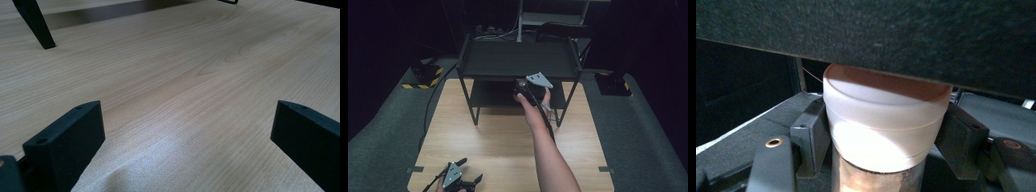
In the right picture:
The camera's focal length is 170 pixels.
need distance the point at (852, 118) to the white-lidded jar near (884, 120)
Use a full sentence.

The estimated distance from the white-lidded jar near (884, 120) to the point at (852, 118) is 1.3 cm.

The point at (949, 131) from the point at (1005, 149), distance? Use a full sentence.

A straight line from the point at (949, 131) to the point at (1005, 149) would be 2.5 cm long.

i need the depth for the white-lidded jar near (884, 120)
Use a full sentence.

Measured from the camera, the white-lidded jar near (884, 120) is 6.5 cm away.

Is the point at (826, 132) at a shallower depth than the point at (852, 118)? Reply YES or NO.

NO

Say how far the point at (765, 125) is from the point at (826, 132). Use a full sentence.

The point at (765, 125) and the point at (826, 132) sit about 52.3 cm from each other.

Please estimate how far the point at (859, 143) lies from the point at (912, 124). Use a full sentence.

The distance separating the point at (859, 143) and the point at (912, 124) is roughly 2.3 cm.

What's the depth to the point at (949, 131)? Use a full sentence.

The photo places the point at (949, 131) at a depth of 8.8 cm.

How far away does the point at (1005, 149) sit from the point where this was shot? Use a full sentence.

Looking through the camera, the point at (1005, 149) is about 6.5 cm away.

